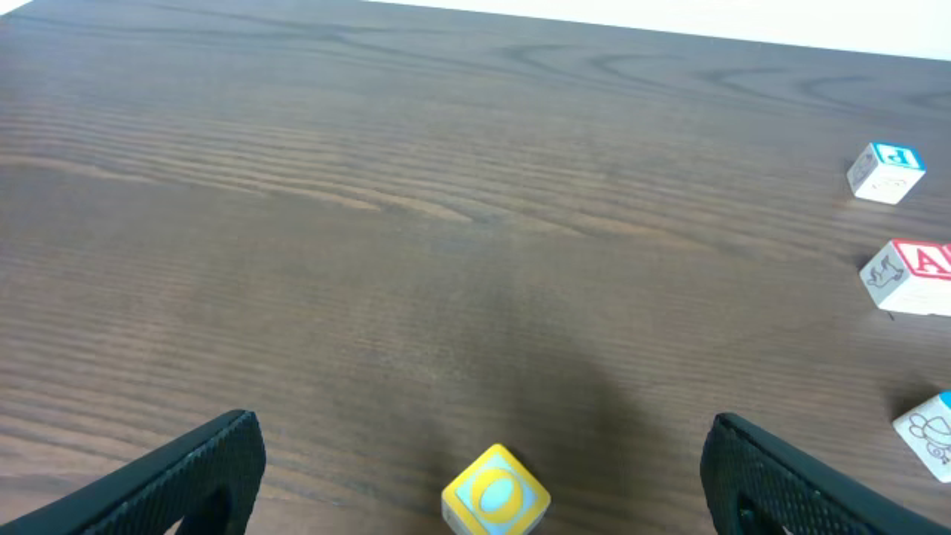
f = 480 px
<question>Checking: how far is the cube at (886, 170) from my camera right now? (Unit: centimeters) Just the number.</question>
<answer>33.6</answer>
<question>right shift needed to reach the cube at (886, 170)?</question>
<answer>Yes</answer>
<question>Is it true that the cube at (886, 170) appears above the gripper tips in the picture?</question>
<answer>Yes</answer>
